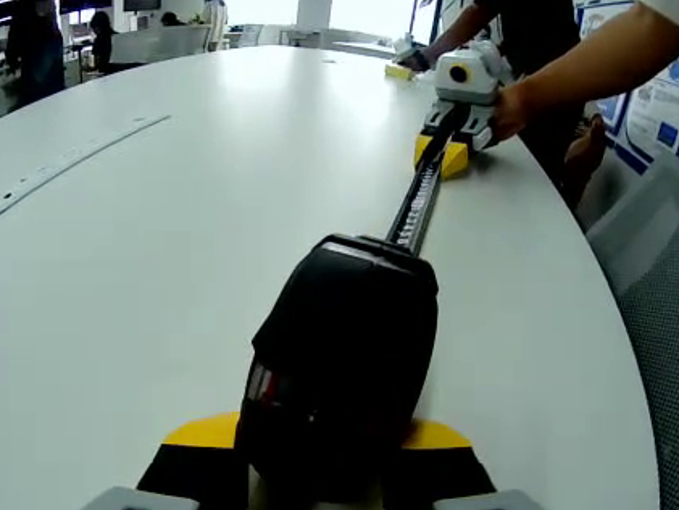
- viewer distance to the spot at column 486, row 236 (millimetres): 277
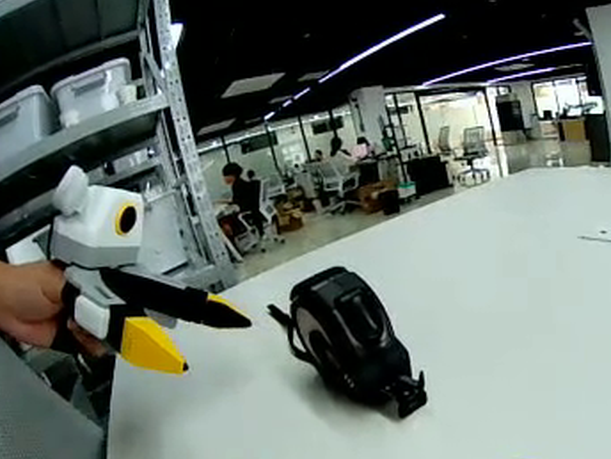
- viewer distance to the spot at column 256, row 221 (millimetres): 4450
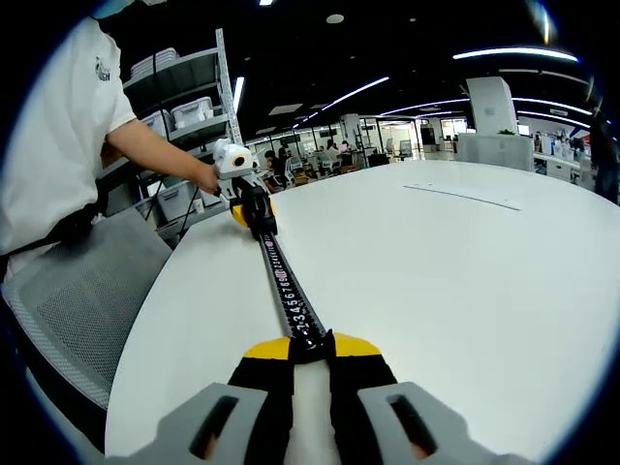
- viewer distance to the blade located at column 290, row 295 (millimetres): 157
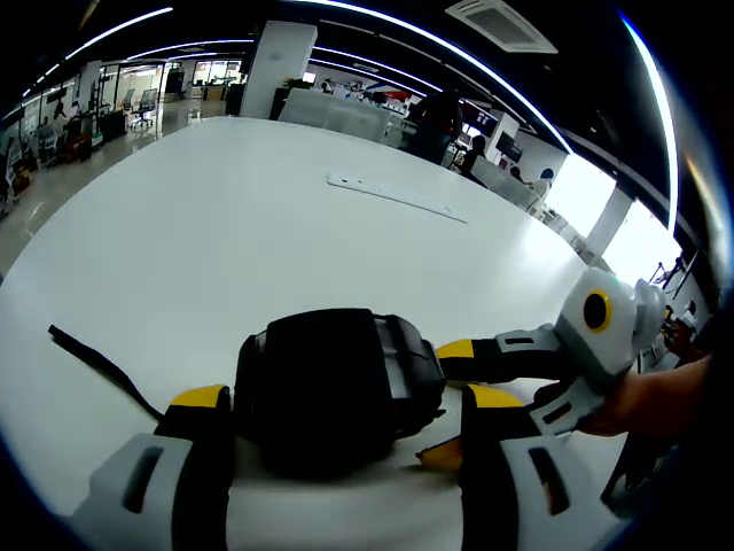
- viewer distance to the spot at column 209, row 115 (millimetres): 3388
